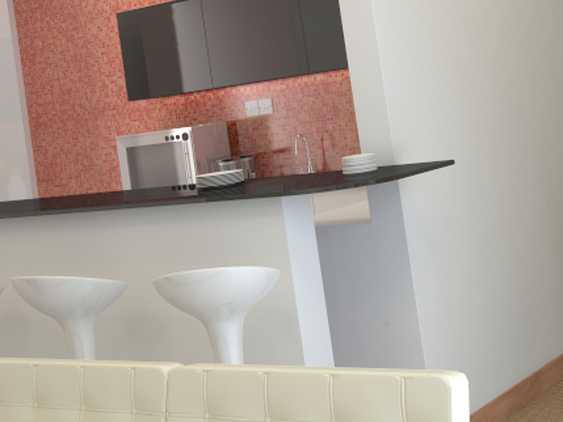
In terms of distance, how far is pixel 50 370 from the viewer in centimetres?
318

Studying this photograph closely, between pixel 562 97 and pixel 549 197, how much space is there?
0.61 m

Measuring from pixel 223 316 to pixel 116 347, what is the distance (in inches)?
42.1

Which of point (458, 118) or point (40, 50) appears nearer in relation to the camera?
point (458, 118)

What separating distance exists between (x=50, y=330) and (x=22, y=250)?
0.38 meters

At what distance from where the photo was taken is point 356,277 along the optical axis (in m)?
5.03

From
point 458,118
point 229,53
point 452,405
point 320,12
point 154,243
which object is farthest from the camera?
point 229,53

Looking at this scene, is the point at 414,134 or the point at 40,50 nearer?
the point at 414,134

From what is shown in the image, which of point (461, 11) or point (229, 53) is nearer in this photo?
point (461, 11)

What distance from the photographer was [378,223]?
4.92 metres

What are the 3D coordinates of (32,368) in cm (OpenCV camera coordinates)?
(-68, 43, 323)

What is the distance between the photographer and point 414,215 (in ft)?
16.1

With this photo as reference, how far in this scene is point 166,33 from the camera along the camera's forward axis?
8.17 meters

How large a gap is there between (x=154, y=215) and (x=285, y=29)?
10.2 feet

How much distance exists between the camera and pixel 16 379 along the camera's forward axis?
3.26 metres

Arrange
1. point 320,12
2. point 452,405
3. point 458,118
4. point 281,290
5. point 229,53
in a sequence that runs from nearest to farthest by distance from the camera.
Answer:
point 452,405 < point 281,290 < point 458,118 < point 320,12 < point 229,53

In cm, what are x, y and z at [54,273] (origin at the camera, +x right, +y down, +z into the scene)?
(-100, 27, 517)

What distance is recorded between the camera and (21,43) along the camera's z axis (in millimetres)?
9534

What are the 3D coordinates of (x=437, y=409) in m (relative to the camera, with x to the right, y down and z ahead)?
(0.32, 0.40, 2.50)

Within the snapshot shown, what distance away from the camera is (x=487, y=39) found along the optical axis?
5.62m

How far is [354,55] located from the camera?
191 inches

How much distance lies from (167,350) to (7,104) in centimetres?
261

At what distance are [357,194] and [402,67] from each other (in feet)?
8.07
